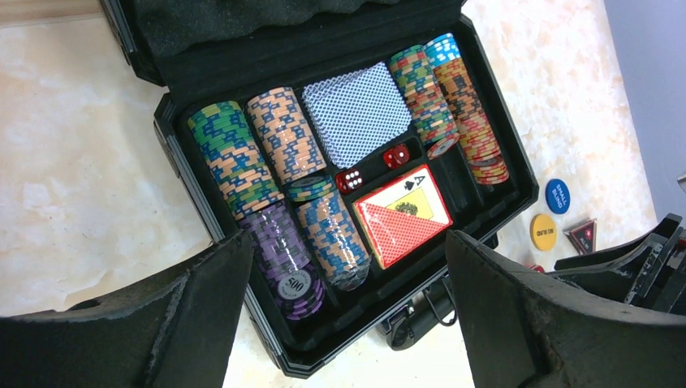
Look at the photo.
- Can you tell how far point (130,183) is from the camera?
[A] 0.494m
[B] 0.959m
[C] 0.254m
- [C] 0.254m
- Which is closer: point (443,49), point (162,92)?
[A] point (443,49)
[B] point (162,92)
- [B] point (162,92)
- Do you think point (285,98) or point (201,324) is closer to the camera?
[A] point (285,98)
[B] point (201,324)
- [B] point (201,324)
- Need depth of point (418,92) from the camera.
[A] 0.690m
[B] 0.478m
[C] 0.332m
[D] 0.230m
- [C] 0.332m
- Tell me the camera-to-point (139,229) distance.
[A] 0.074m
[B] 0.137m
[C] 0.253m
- [C] 0.253m
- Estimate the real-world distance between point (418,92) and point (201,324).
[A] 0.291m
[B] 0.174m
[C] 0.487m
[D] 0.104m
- [A] 0.291m
